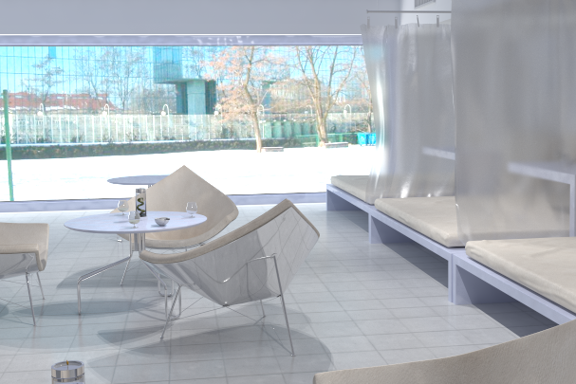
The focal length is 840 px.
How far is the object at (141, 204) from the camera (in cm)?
498.0
